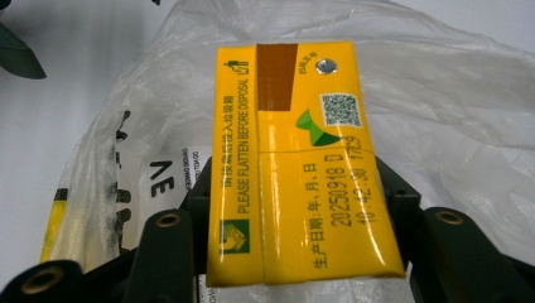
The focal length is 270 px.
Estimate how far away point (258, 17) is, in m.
0.149
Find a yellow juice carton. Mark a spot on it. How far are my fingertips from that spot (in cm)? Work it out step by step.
Where the fingertips would meet: pixel (288, 172), depth ≈ 11.2 cm
Yellow juice carton: pixel (302, 226), depth ≈ 6.4 cm
Ahead = object depth - fingertip depth = 6.4 - 11.2 = -4.8 cm
Right of the fingertips ≈ -0.1 cm
Down from the fingertips ≈ 0.9 cm
Total distance = √(ahead² + right² + down²) = √((-4.8)² + (-0.1)² + 0.9²) = 4.9 cm
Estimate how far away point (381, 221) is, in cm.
6.3
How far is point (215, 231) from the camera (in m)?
0.066
